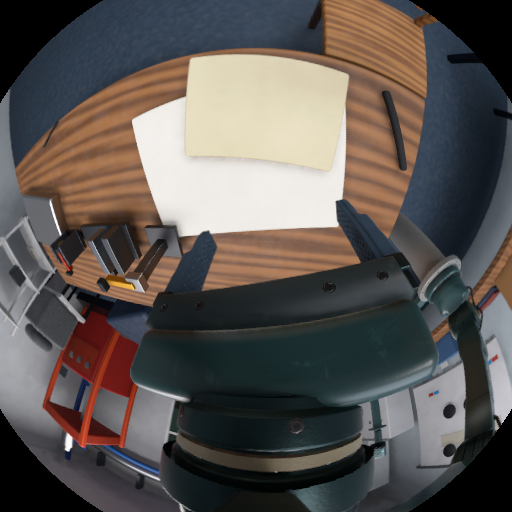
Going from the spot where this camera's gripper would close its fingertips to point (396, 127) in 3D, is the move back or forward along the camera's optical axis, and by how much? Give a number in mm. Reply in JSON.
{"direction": "forward", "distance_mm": 84}

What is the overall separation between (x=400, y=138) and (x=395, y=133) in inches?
0.63

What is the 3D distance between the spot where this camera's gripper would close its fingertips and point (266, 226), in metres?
0.28

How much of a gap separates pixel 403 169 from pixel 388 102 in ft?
0.54

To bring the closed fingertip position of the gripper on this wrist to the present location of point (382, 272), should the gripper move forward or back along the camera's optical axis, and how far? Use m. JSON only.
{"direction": "back", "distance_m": 0.097}

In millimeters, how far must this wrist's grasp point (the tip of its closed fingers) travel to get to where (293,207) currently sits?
262

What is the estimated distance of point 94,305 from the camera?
218.8cm

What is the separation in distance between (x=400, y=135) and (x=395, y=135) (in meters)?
0.01

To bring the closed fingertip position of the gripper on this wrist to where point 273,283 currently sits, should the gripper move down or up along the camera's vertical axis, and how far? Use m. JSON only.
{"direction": "down", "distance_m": 0.037}

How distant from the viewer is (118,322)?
1322mm

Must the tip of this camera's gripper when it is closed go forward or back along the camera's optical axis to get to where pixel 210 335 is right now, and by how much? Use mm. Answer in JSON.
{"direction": "back", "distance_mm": 94}

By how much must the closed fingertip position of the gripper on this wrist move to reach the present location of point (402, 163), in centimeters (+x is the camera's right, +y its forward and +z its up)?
(33.2, 13.4, 19.2)

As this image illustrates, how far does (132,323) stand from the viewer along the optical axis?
4.128 ft

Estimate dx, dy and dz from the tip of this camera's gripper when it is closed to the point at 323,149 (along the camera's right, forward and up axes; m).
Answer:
(0.115, 0.135, 0.176)

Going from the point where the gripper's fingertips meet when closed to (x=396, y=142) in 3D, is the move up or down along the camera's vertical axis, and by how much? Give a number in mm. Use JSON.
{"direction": "up", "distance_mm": 232}

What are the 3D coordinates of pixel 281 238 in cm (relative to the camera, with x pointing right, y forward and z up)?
(6.7, 47.0, 4.6)

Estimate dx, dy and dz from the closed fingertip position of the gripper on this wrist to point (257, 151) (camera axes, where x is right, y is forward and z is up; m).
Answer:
(-0.011, 0.149, 0.170)

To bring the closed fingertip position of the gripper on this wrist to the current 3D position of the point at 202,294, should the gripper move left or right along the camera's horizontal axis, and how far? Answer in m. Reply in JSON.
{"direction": "left", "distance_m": 0.037}

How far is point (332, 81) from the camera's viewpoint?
0.630ft

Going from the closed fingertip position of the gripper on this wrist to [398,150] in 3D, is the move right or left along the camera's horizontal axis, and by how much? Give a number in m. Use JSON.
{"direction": "right", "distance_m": 0.316}
